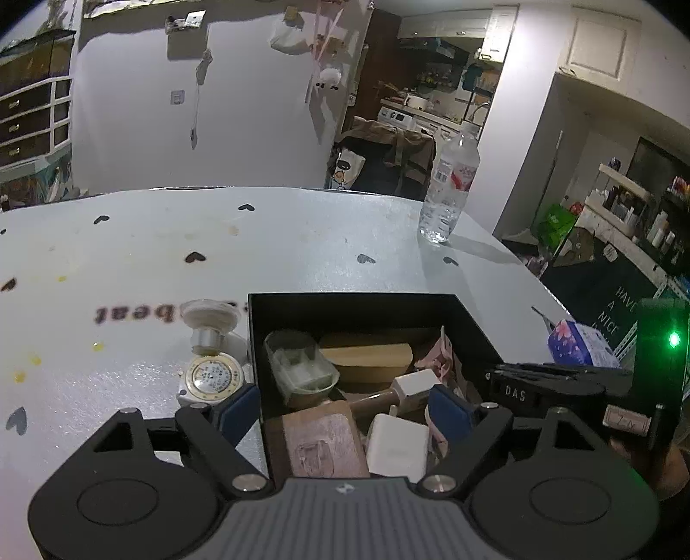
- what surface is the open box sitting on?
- a white table with printed hearts
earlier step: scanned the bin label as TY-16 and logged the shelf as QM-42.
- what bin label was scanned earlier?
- the bin label scanned earlier was TY-16.
- Say whether the white rounded block at (397,446) is located less than 0.13 metres from the camera that shot this.
- nope
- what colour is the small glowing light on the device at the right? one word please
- green
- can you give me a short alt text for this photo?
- a gripper reaches toward an open black box of small items on a white table in a home.
- Checking: how far is point (258,191) from my camera right now? (in m)
- 0.556 metres
